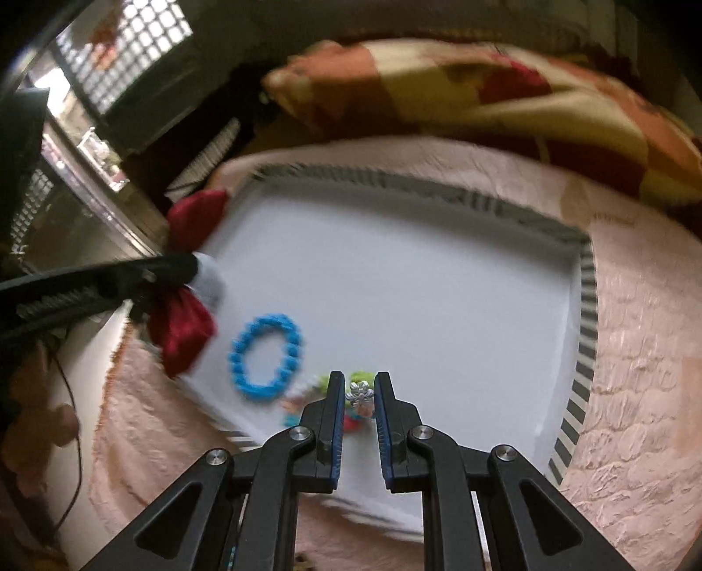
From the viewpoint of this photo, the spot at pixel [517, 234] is 17.6 centimetres away.
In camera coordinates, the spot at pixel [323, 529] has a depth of 13.0 centimetres.
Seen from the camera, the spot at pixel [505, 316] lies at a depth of 16.3 centimetres.
